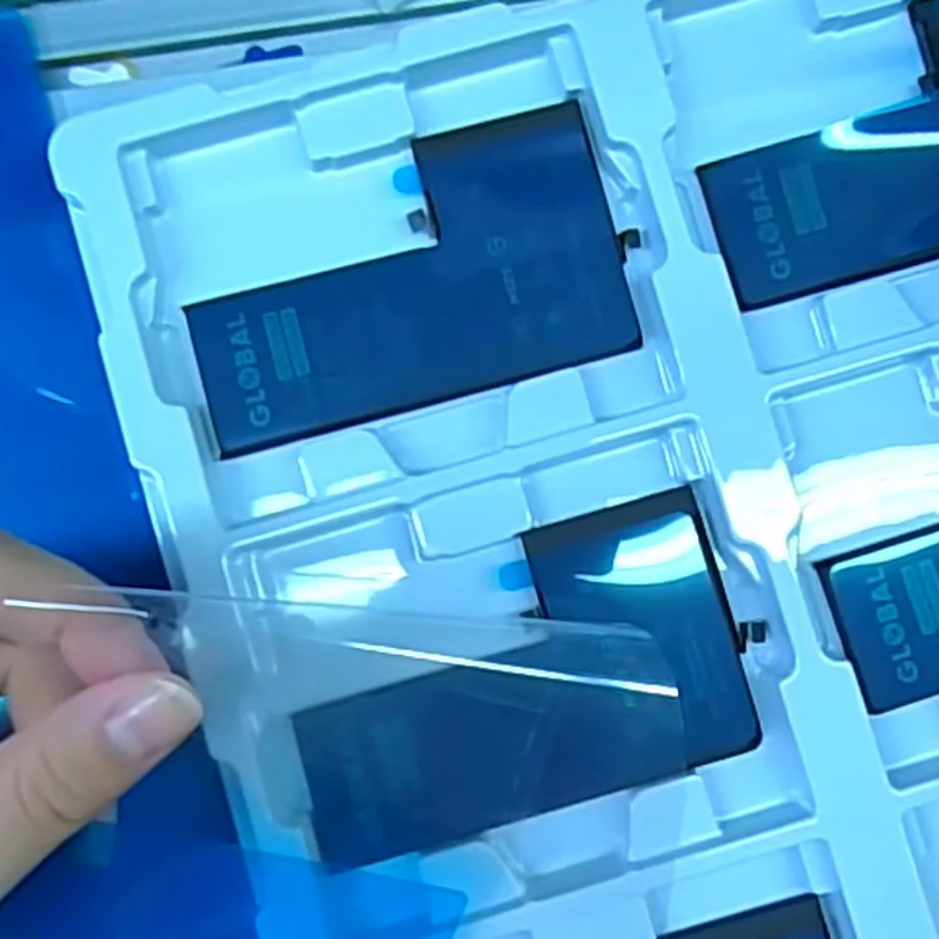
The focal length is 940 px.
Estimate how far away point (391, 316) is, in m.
0.231
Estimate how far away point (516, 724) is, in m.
0.225
